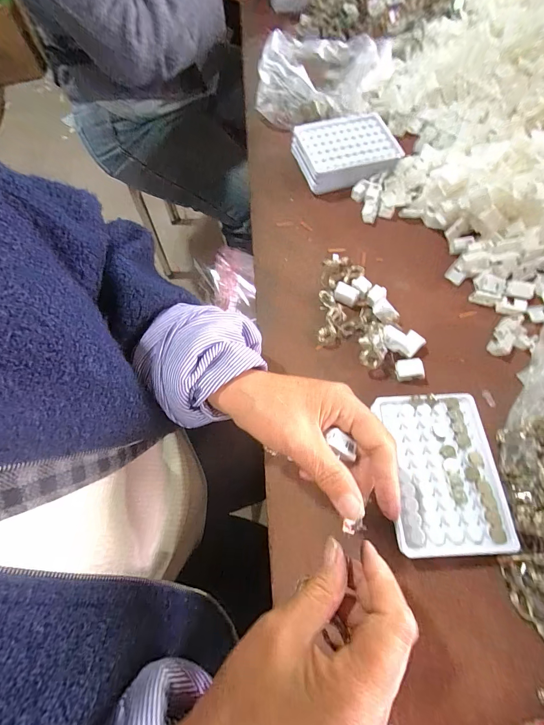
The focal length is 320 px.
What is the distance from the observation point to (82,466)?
0.236 m

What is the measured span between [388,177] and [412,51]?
269 millimetres

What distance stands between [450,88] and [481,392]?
48.0 cm

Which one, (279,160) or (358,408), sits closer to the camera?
(358,408)

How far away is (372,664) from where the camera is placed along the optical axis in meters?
0.164

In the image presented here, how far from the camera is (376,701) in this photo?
0.159m

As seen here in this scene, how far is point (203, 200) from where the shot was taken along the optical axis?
0.763 metres

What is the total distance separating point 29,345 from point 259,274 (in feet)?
0.919

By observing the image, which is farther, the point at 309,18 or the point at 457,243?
the point at 309,18

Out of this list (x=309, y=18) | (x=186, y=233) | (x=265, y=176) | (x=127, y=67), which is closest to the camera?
(x=265, y=176)

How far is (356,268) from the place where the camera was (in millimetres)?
408

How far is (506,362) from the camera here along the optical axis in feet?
1.200

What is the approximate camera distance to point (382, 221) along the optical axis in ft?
1.448

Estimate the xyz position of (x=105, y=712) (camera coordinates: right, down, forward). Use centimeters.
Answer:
(-9.6, 20.1, 19.3)

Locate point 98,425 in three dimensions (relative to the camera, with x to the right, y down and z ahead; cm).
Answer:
(-12.4, 4.4, 22.9)

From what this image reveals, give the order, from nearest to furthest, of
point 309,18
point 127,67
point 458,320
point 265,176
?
point 458,320 < point 265,176 < point 127,67 < point 309,18

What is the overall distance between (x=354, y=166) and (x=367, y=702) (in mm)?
514

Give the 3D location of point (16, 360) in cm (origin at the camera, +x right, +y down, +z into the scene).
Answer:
(-14.5, -0.2, 18.0)

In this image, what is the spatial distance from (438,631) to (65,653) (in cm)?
27.7

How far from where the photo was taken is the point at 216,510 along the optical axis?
1.825 ft

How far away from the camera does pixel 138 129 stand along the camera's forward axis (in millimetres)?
696

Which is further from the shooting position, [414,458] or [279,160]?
[279,160]

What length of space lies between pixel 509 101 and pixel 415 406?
456 mm
